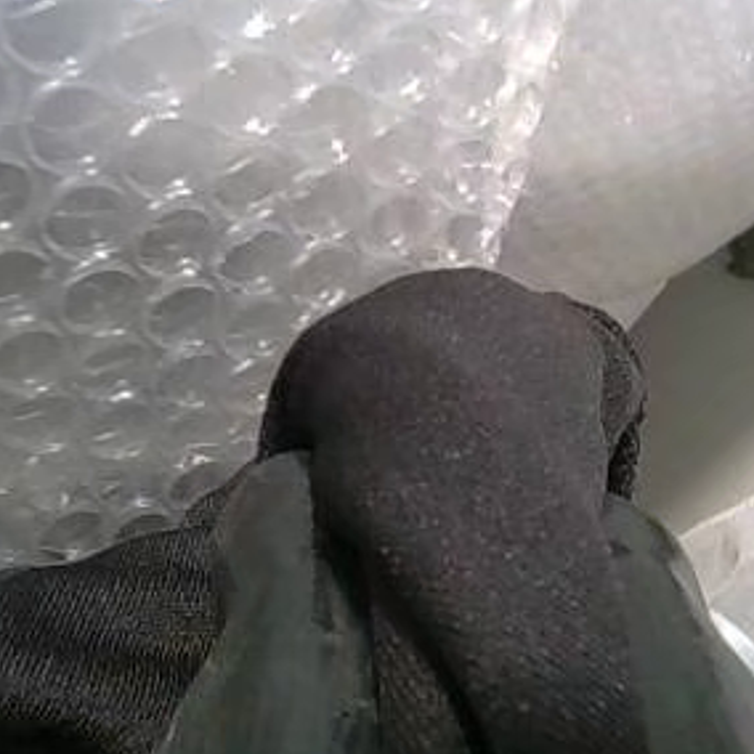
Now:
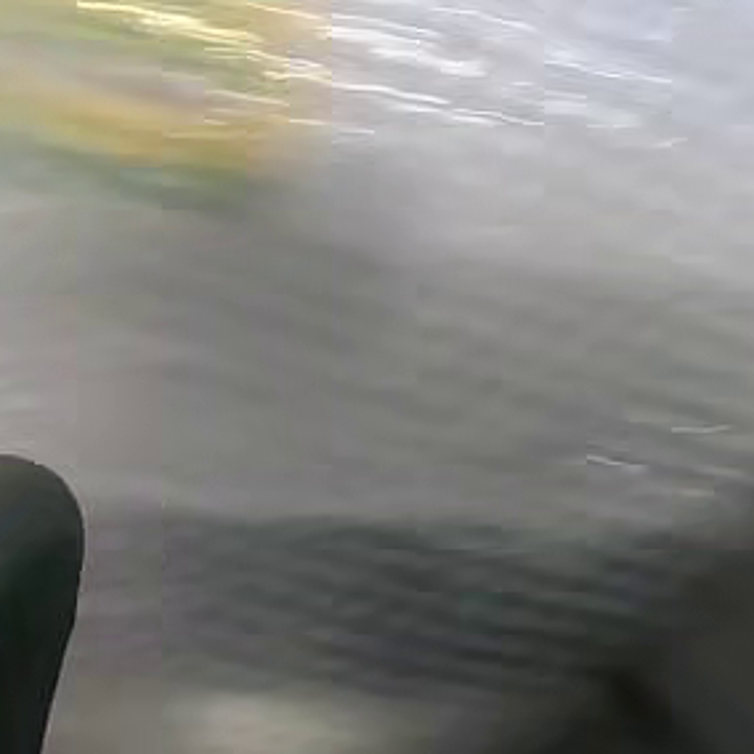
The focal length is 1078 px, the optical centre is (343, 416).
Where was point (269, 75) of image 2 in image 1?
out of view
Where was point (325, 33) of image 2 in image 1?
out of view
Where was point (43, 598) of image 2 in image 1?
on the gripper
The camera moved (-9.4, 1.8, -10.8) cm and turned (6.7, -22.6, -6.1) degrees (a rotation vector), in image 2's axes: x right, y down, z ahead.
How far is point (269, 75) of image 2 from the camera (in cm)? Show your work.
Same point in image 1: out of view, so can't triangulate
Depth by eye ~ 19.2 cm
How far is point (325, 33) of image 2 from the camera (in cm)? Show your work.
Same point in image 1: out of view, so can't triangulate
Depth by eye ~ 18.9 cm
